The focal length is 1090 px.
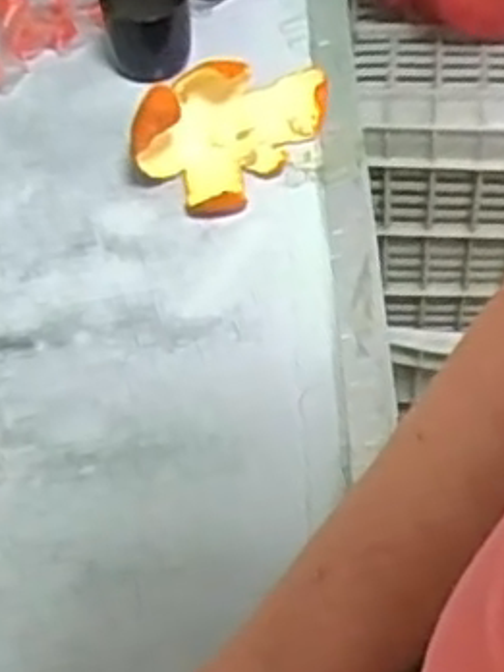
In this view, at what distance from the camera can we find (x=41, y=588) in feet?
1.550

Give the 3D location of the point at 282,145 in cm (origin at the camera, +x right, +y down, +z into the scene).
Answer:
(1.8, -10.9, 63.6)

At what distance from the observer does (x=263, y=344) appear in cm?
55.5

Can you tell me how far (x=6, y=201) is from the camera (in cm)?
62.7

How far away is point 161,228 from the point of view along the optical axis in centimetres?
60.4

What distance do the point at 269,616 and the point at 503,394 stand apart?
0.383 ft

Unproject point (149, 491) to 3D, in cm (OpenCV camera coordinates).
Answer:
(-4.7, 7.2, 50.2)

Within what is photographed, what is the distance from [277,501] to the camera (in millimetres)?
493

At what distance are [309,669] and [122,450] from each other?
0.176m

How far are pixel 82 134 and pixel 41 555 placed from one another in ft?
0.911

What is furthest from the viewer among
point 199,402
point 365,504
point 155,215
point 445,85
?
point 445,85

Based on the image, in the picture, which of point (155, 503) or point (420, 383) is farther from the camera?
point (420, 383)

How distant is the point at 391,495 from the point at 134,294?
0.228 m

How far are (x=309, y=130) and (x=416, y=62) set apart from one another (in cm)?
29.8

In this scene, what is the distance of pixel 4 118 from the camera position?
0.669 meters

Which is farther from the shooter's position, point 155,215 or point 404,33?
point 404,33

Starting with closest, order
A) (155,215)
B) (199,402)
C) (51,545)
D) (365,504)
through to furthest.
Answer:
(365,504) → (51,545) → (199,402) → (155,215)

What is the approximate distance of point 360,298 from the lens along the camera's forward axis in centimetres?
56.1

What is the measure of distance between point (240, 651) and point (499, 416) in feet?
0.416

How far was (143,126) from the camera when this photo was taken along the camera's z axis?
0.594m

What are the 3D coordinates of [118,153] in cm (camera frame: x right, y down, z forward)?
(-7.8, -10.6, 64.6)

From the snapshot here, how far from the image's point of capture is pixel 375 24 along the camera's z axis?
93.6 centimetres

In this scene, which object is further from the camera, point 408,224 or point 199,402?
point 408,224
